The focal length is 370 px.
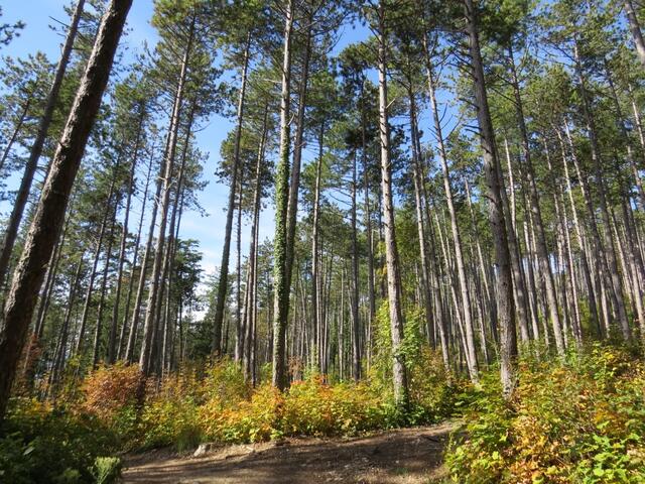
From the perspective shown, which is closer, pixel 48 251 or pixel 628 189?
pixel 48 251

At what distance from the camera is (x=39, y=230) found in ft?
13.8

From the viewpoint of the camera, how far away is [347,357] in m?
40.3

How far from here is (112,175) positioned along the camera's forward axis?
2050cm

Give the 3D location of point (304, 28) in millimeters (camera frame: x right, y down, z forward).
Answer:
(-600, -7251, 12453)

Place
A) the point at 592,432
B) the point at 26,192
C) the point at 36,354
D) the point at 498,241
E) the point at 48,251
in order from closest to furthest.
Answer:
the point at 592,432
the point at 48,251
the point at 498,241
the point at 26,192
the point at 36,354

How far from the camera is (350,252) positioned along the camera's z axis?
28188 mm

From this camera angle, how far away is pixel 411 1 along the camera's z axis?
11.2m

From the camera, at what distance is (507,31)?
503 inches

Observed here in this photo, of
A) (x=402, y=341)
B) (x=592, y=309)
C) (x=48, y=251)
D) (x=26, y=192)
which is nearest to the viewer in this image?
(x=48, y=251)

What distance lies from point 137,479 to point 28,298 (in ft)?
11.3

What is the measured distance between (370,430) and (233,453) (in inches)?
106

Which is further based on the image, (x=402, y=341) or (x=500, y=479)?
(x=402, y=341)

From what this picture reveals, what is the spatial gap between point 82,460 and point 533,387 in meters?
5.17

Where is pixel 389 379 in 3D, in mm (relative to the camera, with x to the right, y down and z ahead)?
(1638, 3362, 8945)

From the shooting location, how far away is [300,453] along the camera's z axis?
6.12m

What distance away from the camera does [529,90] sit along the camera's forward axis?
1562cm

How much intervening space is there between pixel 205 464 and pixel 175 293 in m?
27.3

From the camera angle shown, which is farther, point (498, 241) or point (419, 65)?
point (419, 65)

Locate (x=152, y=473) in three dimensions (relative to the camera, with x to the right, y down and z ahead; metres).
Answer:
(-2.83, 3.86, 6.10)

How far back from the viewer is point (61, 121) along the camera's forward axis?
15.5 m

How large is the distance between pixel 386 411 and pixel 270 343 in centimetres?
3426

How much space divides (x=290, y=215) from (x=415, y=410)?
6126mm
